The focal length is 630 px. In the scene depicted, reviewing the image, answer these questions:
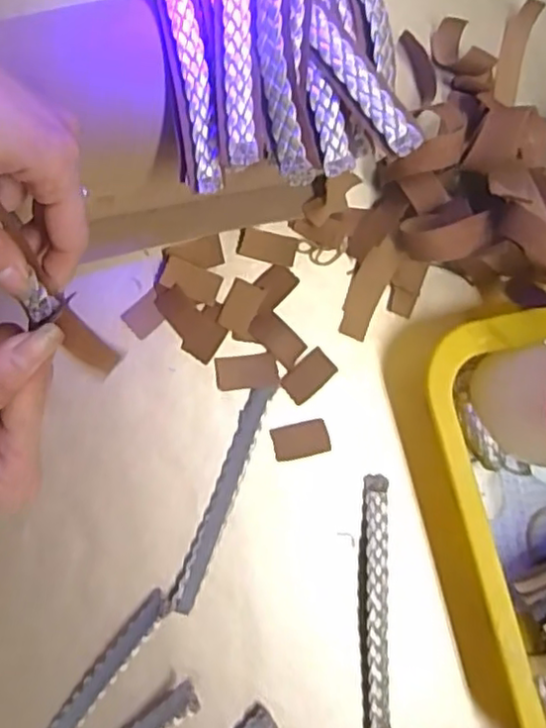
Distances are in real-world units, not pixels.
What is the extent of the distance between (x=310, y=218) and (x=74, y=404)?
0.605 feet

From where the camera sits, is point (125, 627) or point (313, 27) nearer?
point (313, 27)

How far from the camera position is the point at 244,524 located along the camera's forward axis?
41.3 cm

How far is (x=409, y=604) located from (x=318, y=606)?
0.177ft

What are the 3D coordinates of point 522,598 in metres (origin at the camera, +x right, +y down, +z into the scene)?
(0.127, 0.115, 0.425)

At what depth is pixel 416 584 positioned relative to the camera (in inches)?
17.31

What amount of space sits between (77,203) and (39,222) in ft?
0.107

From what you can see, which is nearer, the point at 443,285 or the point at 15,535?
the point at 15,535

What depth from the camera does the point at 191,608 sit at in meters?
0.411

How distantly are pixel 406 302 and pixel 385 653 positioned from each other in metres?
0.198

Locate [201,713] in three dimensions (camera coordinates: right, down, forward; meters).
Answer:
(-0.047, 0.186, 0.420)

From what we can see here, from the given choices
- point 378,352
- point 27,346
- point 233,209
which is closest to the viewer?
point 27,346

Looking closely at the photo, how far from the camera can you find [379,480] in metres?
0.431

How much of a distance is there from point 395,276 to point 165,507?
0.198 metres

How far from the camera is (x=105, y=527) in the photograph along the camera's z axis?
397mm

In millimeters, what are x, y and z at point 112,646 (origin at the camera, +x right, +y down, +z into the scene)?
(-96, 152, 403)

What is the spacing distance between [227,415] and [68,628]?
0.488 feet

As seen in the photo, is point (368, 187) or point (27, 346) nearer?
point (27, 346)

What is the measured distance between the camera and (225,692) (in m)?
0.423

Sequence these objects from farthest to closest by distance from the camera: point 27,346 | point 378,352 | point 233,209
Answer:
point 378,352
point 233,209
point 27,346

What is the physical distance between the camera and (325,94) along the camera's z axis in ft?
0.895

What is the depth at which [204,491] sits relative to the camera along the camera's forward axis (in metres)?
0.406

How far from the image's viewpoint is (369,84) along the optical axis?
0.265m
